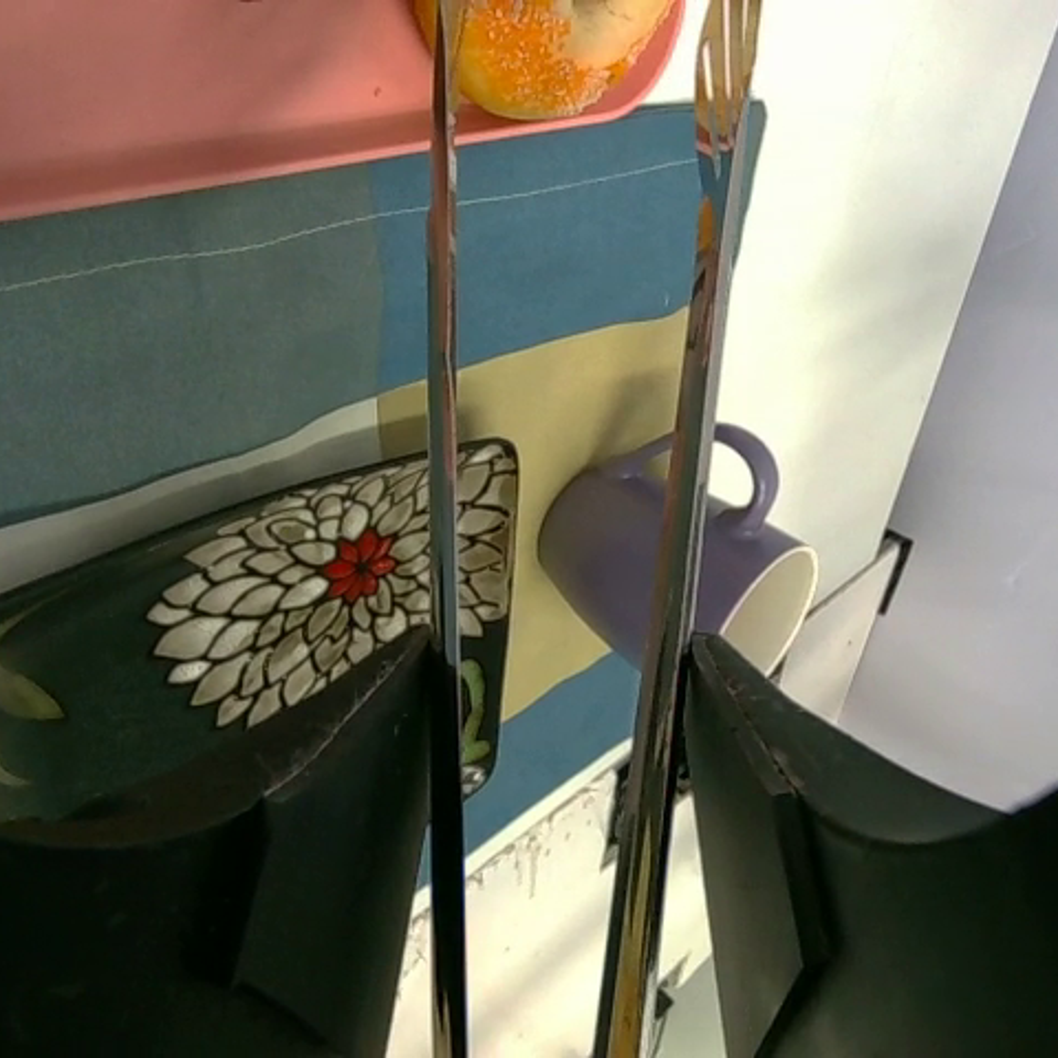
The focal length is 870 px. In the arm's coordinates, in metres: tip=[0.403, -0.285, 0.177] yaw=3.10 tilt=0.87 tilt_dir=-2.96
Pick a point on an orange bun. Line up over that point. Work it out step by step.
Orange bun: at (543, 49)
Going straight down, the gripper lands at: (161, 369)
Gap right in the picture ≈ 0.110 m
Gap up in the picture ≈ 0.062 m
Picture right, in the arm's axes = (cos(yaw), sin(yaw)) = (cos(3.10), sin(3.10)) = (-0.999, 0.042)
Picture up, in the arm's axes = (-sin(yaw), cos(yaw)) = (-0.042, -0.999)
Move = gap right · picture right + gap up · picture up = 0.110 · (-0.999, 0.042) + 0.062 · (-0.042, -0.999) = (-0.112, -0.057) m
Target = tip + move = (0.403, -0.285) + (-0.112, -0.057) = (0.291, -0.342) m
Distance to move = √((-0.112)² + (-0.057)²) = 0.126 m
Lined up before moving (within 0.02 m)? 0.126 ≥ 0.02, so no
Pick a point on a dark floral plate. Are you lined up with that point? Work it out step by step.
Dark floral plate: at (234, 640)
Going straight down, the gripper lands at: (161, 369)
Gap right in the picture ≈ -0.007 m (measured parallel to the ground, though from here the point appears right of the landing spot)
Gap up in the picture ≈ -0.095 m
Picture right, in the arm's axes = (cos(yaw), sin(yaw)) = (cos(3.10), sin(3.10)) = (-0.999, 0.042)
Picture up, in the arm's axes = (-sin(yaw), cos(yaw)) = (-0.042, -0.999)
Move = gap right · picture right + gap up · picture up = -0.007 · (-0.999, 0.042) + (-0.095) · (-0.042, -0.999) = (0.011, 0.095) m
Target = tip + move = (0.403, -0.285) + (0.011, 0.095) = (0.414, -0.190) m
Distance to move = √(0.011² + 0.095²) = 0.096 m
Lined up (within 0.02 m)? 0.096 ≥ 0.02, so no
